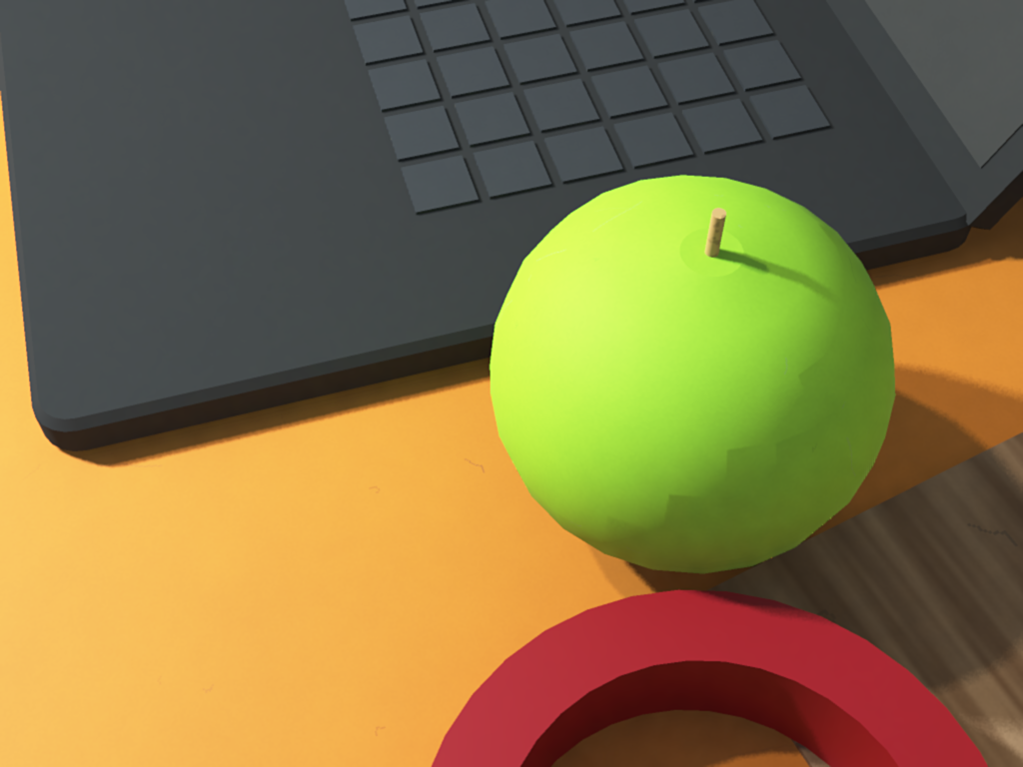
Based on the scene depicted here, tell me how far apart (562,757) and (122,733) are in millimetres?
87

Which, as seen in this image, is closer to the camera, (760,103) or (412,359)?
(412,359)

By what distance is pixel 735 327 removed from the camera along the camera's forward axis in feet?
0.760

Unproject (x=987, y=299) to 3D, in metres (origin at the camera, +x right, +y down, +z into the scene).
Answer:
(0.118, -0.021, 0.330)

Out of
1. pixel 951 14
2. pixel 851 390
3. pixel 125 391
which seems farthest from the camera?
pixel 951 14

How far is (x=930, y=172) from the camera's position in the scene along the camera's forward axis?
339 millimetres

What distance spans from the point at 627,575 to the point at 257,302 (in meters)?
0.108

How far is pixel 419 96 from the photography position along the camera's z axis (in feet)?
1.158

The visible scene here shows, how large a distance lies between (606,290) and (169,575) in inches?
4.59

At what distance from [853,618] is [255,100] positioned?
201 mm

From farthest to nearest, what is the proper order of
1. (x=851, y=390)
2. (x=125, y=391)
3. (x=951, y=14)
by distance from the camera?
(x=951, y=14) → (x=125, y=391) → (x=851, y=390)

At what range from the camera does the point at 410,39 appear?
1.201 ft

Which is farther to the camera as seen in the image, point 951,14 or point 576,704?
point 951,14

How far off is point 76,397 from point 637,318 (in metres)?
0.136

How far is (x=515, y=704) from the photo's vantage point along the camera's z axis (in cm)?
24.2

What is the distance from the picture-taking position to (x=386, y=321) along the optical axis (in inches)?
12.20

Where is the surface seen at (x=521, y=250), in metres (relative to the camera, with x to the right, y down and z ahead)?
(0.003, -0.032, 0.323)

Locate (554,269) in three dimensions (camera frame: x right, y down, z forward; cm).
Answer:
(0.8, -2.1, 24.9)

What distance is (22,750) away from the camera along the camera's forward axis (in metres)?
0.262

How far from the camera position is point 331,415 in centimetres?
30.9

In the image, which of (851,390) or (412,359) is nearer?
(851,390)

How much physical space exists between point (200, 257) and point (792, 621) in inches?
6.47

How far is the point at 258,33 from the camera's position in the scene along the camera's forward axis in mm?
369
